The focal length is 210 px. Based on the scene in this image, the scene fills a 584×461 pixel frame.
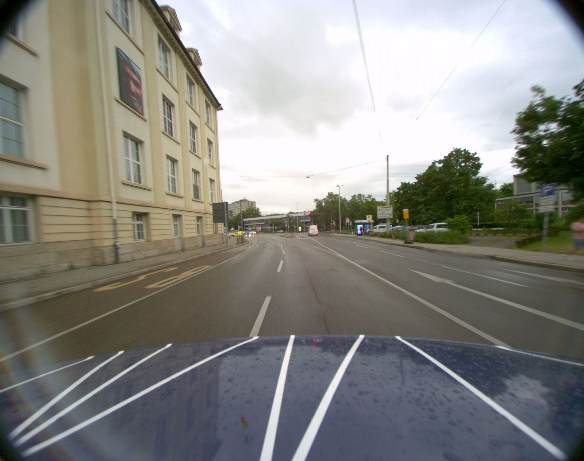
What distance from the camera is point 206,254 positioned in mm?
15571

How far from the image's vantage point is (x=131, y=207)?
12353mm

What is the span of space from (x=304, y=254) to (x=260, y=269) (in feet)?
16.7

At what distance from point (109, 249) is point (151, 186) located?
5412mm

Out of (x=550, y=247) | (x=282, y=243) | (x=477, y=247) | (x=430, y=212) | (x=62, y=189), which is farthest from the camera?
(x=430, y=212)

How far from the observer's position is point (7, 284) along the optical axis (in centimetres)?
736

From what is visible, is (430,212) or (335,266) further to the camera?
(430,212)

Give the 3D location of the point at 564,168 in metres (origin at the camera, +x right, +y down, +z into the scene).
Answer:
(18.63, -4.41, 14.06)

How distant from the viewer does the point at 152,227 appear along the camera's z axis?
557 inches

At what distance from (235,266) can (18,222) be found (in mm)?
8468

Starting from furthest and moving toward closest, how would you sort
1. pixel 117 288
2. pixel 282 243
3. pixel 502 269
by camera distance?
pixel 282 243 > pixel 502 269 > pixel 117 288

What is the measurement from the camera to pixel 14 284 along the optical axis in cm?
739

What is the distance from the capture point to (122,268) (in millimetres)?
10317

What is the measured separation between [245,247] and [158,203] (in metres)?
10.4

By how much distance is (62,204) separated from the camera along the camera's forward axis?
9286 mm

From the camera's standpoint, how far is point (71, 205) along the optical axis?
380 inches

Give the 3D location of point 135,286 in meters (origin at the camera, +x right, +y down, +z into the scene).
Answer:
(-5.53, 1.88, 7.22)

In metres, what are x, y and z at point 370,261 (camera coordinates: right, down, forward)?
(3.89, 1.44, 10.35)

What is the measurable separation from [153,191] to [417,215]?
189 ft

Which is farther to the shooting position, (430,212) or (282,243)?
(430,212)

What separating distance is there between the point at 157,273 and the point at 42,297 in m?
3.88

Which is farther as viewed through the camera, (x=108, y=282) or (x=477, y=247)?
(x=477, y=247)

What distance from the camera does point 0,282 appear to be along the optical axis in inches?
282
